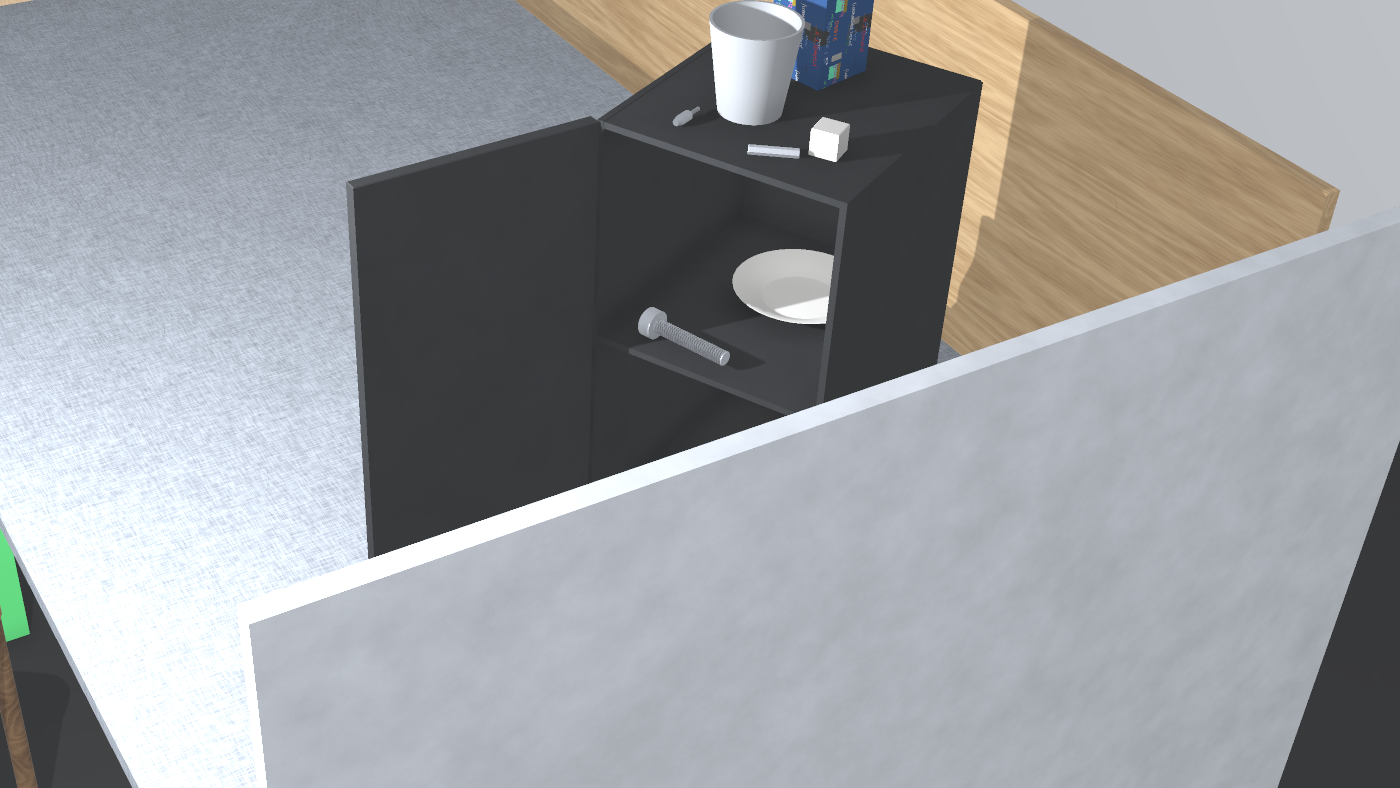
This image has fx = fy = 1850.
Query: How far is the plug seen at <684, 117> from the block seen at <829, 139> in metres?
Result: 0.14
Query: In the actual world, the spot at <549, 243> is how far from the bolt seen at <660, 326> in metres?
Result: 0.16
Query: In this picture, how far from the camera is the bolt seen at <660, 326> in metres?
Result: 1.88
Query: Of the spot at <1102, 282> and the plug seen at <684, 117>, which sits deeper in the scene?
Result: spot at <1102, 282>
Query: what is distance of the spot at <887, 66> to the camera
Use metres.
Result: 1.89
Query: How far off is the block seen at <829, 139> from whoever took this picture in metres?
Result: 1.70
